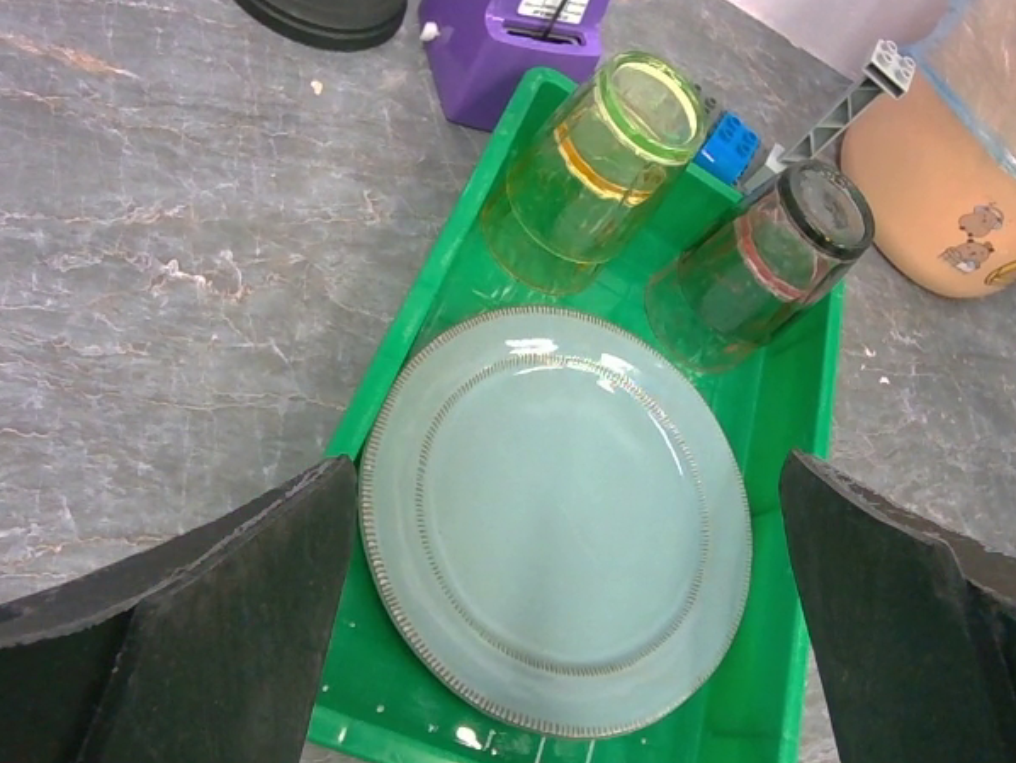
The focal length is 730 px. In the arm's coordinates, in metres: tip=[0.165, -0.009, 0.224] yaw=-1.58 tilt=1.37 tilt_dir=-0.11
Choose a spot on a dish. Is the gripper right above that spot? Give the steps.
Dish: at (559, 534)
Going straight down, the gripper lands at: (349, 624)
Gap right in the picture: about 0.097 m
Gap up in the picture: about 0.049 m
Picture right, in the arm's axes = (cos(yaw), sin(yaw)) = (cos(-1.58), sin(-1.58)) = (-0.009, -1.000)
Picture up, in the arm's axes = (-sin(yaw), cos(yaw)) = (1.000, -0.009)
Move = gap right * picture right + gap up * picture up = 0.097 * (-0.009, -1.000) + 0.049 * (1.000, -0.009) = (0.048, -0.097) m
New position = tip + move = (0.165, -0.009) + (0.048, -0.097) = (0.213, -0.106) m
Distance to move = sqrt(0.048^2 + (-0.097)^2) = 0.108 m
Lined up (within 0.02 m)? 0.108 >= 0.02, so no
